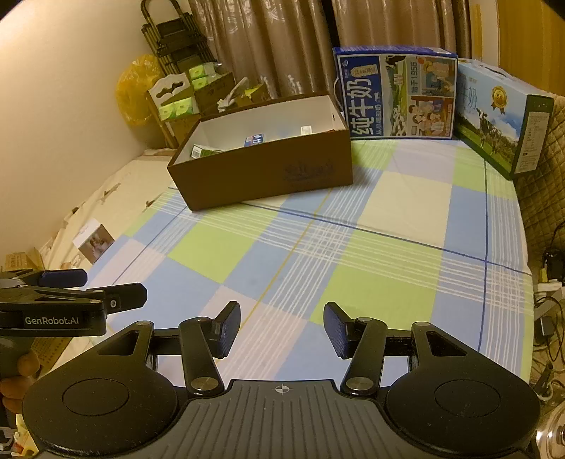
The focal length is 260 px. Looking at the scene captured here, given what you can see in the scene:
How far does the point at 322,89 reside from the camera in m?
1.499

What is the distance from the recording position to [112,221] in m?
1.137

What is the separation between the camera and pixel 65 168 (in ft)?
4.040

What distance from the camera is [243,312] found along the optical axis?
1.145 feet

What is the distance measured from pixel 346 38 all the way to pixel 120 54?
147.7 centimetres

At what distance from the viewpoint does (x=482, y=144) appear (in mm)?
439

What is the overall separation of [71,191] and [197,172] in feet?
5.048

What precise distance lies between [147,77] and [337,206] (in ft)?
5.271

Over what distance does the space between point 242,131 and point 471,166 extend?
56.2cm

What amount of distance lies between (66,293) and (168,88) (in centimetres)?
173.6

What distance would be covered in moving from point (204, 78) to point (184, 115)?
1.258 ft

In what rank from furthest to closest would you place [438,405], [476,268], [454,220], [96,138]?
[96,138] > [454,220] > [476,268] > [438,405]

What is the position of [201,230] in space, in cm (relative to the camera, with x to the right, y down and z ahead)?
(-15.5, -2.6, 48.8)

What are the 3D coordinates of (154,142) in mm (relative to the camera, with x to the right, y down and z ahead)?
(-943, -750, 1681)

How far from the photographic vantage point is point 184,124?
50.68 inches

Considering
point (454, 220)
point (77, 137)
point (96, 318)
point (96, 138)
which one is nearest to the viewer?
point (96, 318)

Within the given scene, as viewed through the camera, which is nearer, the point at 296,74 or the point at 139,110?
the point at 139,110

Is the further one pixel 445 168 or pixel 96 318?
pixel 445 168

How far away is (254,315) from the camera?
1.123 feet

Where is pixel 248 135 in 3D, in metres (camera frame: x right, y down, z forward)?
(-0.089, -0.285, 0.649)

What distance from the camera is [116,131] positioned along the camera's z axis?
4.765 ft

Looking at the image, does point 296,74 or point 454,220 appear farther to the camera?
point 296,74

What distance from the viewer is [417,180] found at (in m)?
0.452
